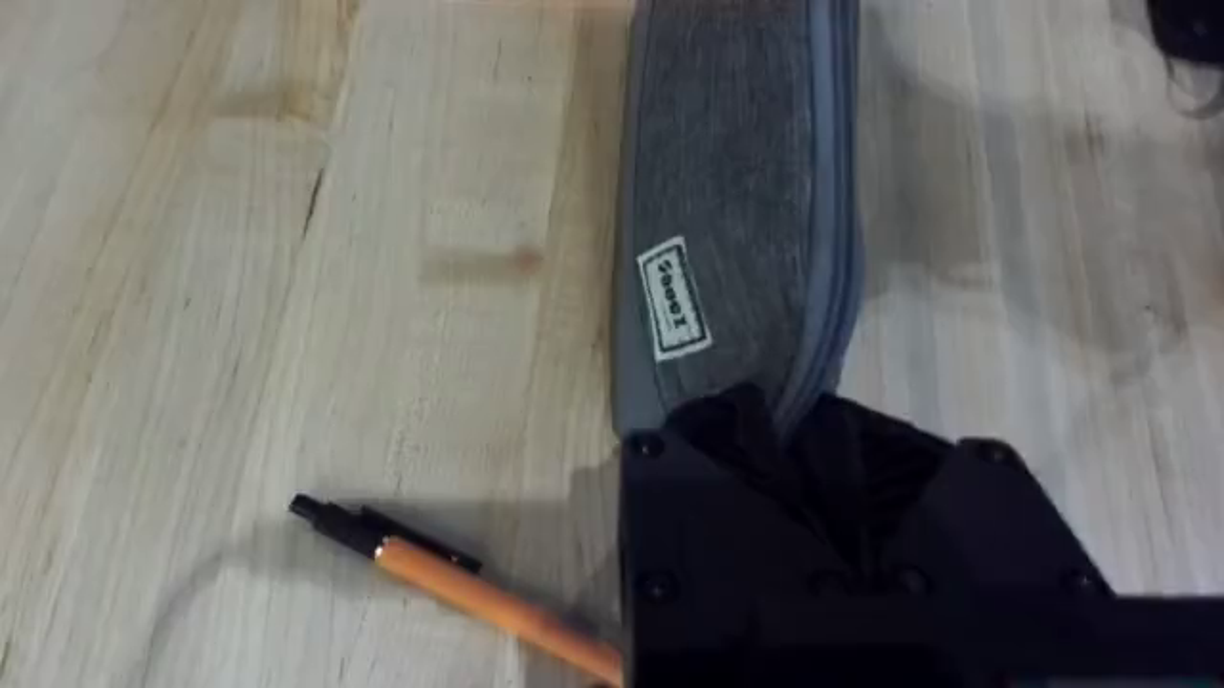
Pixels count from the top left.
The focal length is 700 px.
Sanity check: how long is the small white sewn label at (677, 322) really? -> 0.037 metres.
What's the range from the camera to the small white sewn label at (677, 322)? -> 0.217 metres.
